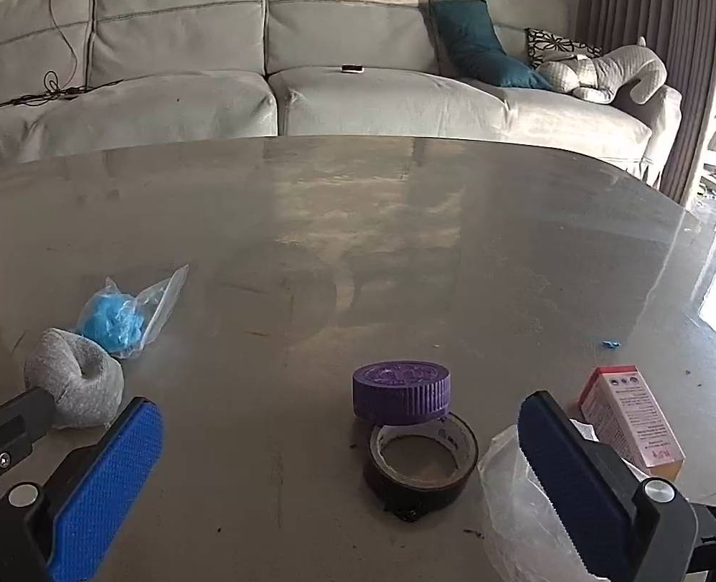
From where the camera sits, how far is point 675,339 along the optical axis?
283 mm

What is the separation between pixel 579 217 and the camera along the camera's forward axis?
18.22 inches

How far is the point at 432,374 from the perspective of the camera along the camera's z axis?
20.0 cm

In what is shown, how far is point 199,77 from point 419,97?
70.2 centimetres

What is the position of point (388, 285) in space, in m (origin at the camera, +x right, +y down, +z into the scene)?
(0.022, -0.004, 0.318)

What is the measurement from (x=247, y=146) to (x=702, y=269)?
24.12 inches

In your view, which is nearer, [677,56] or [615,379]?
[615,379]

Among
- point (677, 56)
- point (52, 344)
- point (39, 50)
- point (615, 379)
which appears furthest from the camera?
point (677, 56)

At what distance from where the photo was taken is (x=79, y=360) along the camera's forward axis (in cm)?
18.6

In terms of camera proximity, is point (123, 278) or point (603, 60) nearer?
point (123, 278)

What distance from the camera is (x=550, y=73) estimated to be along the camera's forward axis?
1509 millimetres

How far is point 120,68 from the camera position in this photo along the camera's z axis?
137.7 centimetres

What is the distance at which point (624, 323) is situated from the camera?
0.30m

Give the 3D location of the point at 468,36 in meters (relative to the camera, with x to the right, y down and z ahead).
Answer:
(0.472, -1.052, 1.581)

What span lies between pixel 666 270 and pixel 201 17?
1.75 m

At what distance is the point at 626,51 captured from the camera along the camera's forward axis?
1460 millimetres

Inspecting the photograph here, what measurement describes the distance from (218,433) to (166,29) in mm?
1753

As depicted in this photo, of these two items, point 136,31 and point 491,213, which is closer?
point 491,213

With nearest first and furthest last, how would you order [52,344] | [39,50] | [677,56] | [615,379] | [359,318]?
[52,344] < [615,379] < [359,318] < [39,50] < [677,56]

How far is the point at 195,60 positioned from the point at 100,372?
1641 millimetres

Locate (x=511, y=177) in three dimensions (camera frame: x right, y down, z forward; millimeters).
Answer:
(207, -150, 553)

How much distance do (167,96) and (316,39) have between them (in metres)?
0.76

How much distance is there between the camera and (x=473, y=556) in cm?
15.6
